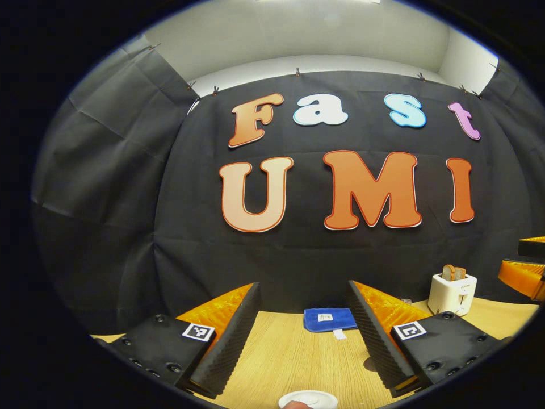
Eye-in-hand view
depth diff the spot at (262, 239) - the spot at (302, 336) ... 9 in.
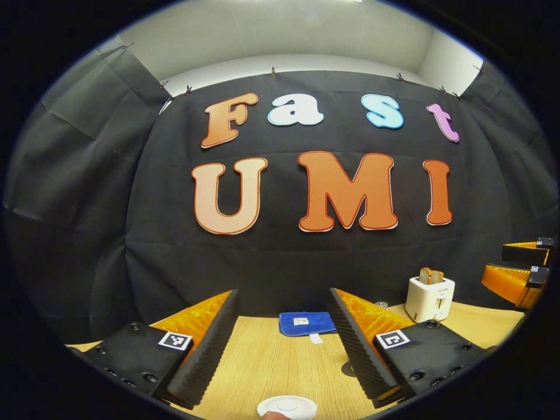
depth diff the spot at (291, 79) - the spot at (387, 286) ... 7 in.
